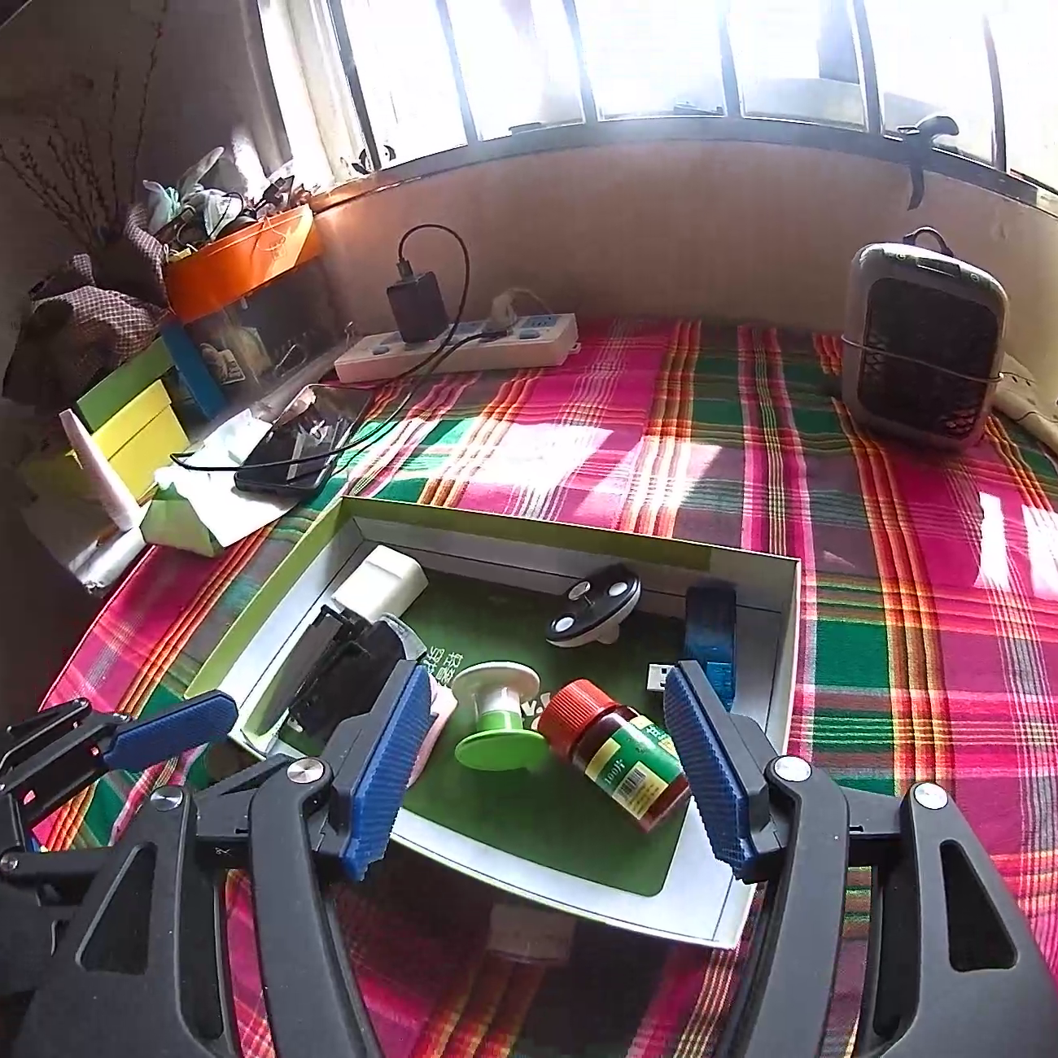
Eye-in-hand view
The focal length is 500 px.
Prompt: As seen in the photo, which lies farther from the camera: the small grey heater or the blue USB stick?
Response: small grey heater

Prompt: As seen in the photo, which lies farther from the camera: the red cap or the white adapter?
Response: white adapter

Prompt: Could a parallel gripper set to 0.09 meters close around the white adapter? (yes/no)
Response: Yes.

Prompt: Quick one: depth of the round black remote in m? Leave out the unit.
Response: 0.204

